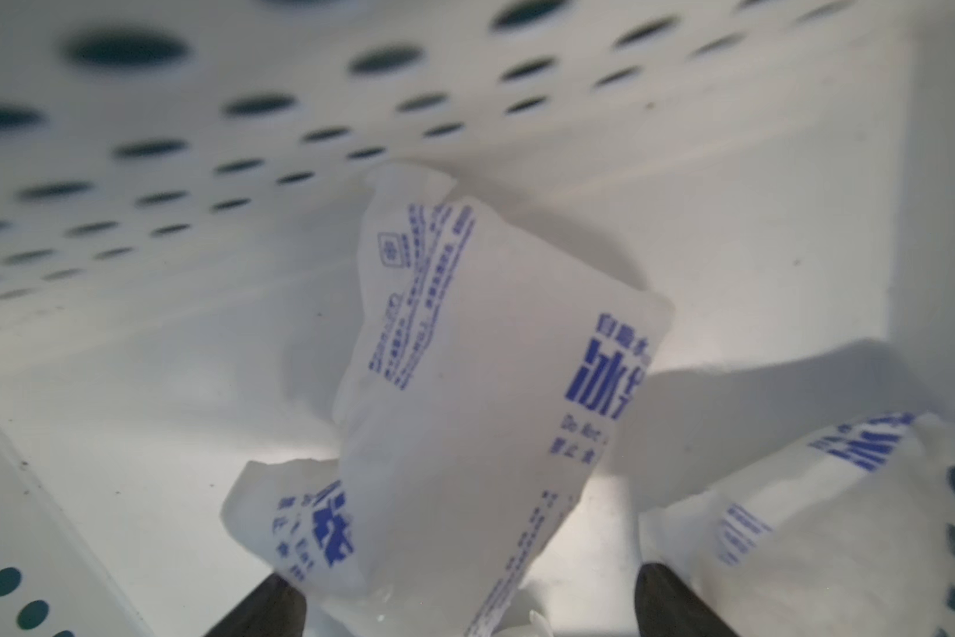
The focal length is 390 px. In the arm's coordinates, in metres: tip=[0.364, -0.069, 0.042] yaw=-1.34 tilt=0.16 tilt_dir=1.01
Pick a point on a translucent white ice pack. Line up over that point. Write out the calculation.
Translucent white ice pack: pixel (756, 552)
Going straight down, the gripper lands at: (482, 490)
Error right in the picture ≈ 0.065 m
Error up in the picture ≈ 0.009 m (measured in the arm's xy plane; from this camera angle, the point appears below the landing spot)
Picture right, in the arm's axes = (cos(yaw), sin(yaw)) = (cos(-1.34), sin(-1.34)) = (0.229, -0.973)
Picture up, in the arm's axes = (-sin(yaw), cos(yaw)) = (0.973, 0.229)
Move = error right × picture right + error up × picture up = 0.065 × (0.229, -0.973) + 0.009 × (0.973, 0.229) = (0.024, -0.061) m
Goal = tip + move = (0.364, -0.069) + (0.024, -0.061) = (0.388, -0.130) m
Length of the move = √(0.024² + (-0.061)²) = 0.066 m
Already lined up (within 0.02 m)? 0.066 ≥ 0.02, so no
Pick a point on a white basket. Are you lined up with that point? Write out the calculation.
White basket: pixel (772, 135)
Going straight down, the gripper lands at: (482, 490)
Error right in the picture ≈ 0.058 m
Error up in the picture ≈ 0.091 m
Picture right, in the arm's axes = (cos(yaw), sin(yaw)) = (cos(-1.34), sin(-1.34)) = (0.229, -0.973)
Picture up, in the arm's axes = (-sin(yaw), cos(yaw)) = (0.973, 0.229)
Move = error right × picture right + error up × picture up = 0.058 × (0.229, -0.973) + 0.091 × (0.973, 0.229) = (0.102, -0.036) m
Goal = tip + move = (0.364, -0.069) + (0.102, -0.036) = (0.466, -0.105) m
Length of the move = √(0.102² + (-0.036)²) = 0.108 m
Lined up (within 0.02 m)? 0.108 ≥ 0.02, so no
